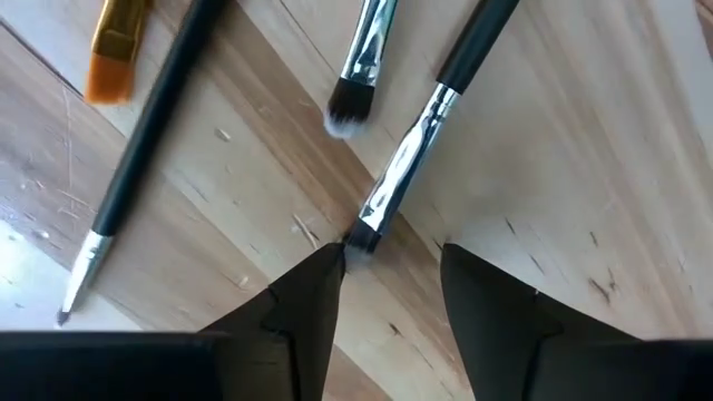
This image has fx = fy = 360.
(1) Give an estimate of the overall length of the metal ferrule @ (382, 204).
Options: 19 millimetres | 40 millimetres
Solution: 40 millimetres
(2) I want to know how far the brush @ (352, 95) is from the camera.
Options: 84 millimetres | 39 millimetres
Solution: 84 millimetres
